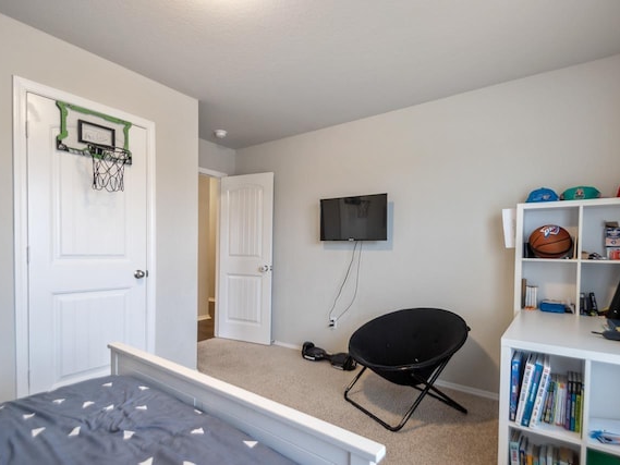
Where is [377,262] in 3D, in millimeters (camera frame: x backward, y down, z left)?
(-3267, 302, -663)

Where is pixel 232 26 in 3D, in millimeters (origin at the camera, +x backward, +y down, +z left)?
(-1926, -1222, 462)

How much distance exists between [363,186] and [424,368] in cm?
185

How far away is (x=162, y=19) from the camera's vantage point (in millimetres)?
1853

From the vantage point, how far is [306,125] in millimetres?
3557

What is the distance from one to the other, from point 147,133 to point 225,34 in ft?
3.38

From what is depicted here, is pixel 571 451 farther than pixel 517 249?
No

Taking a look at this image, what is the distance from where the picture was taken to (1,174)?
181 centimetres

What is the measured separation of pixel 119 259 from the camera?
2.36m

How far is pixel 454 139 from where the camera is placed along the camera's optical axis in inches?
112

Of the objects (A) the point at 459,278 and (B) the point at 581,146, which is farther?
(A) the point at 459,278

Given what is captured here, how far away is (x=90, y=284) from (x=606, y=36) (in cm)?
367

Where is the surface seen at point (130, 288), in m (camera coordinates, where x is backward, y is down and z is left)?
(-2.44, 0.42, 1.37)

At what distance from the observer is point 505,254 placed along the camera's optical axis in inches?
103

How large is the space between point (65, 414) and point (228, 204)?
3246 mm

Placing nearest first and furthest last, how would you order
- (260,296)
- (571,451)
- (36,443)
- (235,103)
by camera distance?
(36,443), (571,451), (235,103), (260,296)

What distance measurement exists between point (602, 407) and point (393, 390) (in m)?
1.39

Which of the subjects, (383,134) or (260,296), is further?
(260,296)

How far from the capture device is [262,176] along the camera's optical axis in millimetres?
3938

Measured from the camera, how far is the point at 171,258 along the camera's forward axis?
107 inches

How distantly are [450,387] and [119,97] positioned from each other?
3.53 m

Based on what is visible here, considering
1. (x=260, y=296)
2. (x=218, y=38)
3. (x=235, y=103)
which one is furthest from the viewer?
(x=260, y=296)

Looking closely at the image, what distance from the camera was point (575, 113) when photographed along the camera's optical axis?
2385 mm
